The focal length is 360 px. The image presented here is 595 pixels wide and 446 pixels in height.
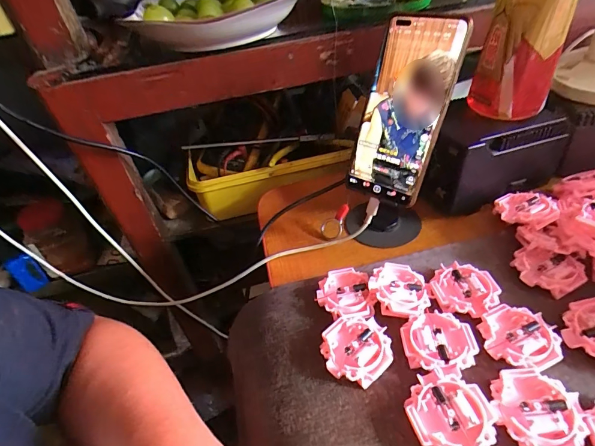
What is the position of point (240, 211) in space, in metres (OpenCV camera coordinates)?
(-0.086, -0.017, 0.543)

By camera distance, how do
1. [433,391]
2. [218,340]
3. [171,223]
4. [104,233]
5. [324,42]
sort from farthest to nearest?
1. [218,340]
2. [171,223]
3. [104,233]
4. [324,42]
5. [433,391]

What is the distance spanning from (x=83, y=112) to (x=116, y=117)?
0.031 meters

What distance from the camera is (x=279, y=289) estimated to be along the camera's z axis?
0.347 metres

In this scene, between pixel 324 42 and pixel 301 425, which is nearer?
pixel 301 425

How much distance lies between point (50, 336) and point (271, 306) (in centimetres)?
17.7

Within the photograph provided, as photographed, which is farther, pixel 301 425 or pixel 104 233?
pixel 104 233

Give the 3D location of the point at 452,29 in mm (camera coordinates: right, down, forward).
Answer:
(131, -164, 303)

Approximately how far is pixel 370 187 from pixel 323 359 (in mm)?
174

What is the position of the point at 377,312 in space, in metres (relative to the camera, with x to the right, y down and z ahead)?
(0.068, 0.076, 0.305)

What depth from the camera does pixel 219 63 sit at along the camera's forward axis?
40.0 centimetres

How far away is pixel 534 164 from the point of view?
0.397m

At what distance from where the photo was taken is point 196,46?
0.383 m

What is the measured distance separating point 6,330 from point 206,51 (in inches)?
11.97

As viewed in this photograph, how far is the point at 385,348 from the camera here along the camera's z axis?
0.275 m

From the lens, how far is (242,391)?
0.299 meters

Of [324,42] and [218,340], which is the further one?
[218,340]

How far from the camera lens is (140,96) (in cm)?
39.1

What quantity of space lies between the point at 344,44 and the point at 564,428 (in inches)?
15.72

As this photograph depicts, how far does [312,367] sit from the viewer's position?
0.278 meters

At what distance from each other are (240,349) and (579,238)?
0.314 metres

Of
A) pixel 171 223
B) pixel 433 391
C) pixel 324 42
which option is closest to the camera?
pixel 433 391

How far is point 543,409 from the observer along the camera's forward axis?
0.230 meters
